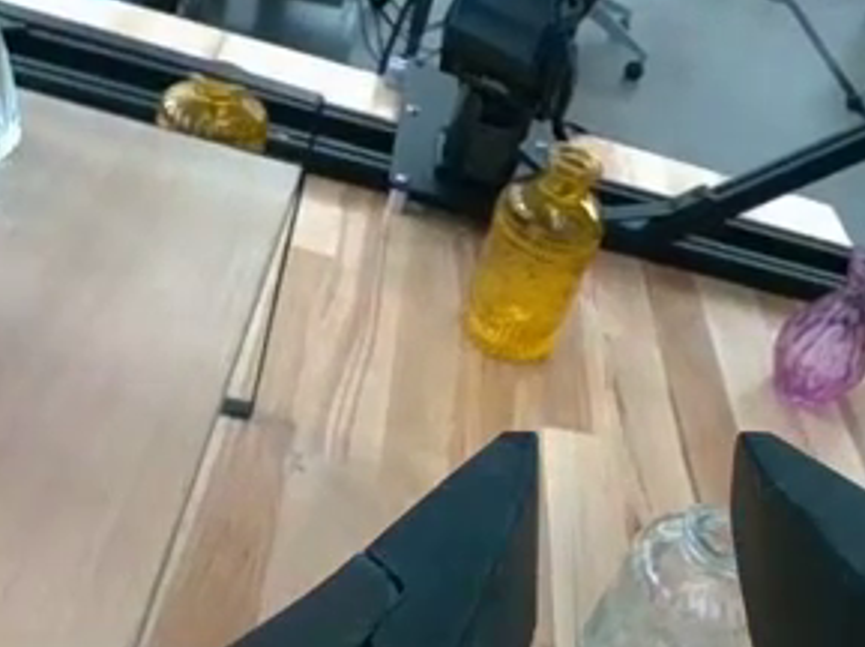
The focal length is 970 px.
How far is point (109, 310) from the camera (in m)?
0.304
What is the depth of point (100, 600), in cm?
23.0
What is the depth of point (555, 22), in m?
0.620
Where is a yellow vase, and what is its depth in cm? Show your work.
Pixel: (543, 238)
Edge pixels: (491, 351), (581, 152)
Span in the image = √((581 − 491)² + (351 − 152)²) = 218 px
Real span ≈ 13.1 cm
Distance = focal length × real span / span in the image = 970 × 13.1 / 218 = 58.3 cm
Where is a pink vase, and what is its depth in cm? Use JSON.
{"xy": [824, 345], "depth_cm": 64.3}
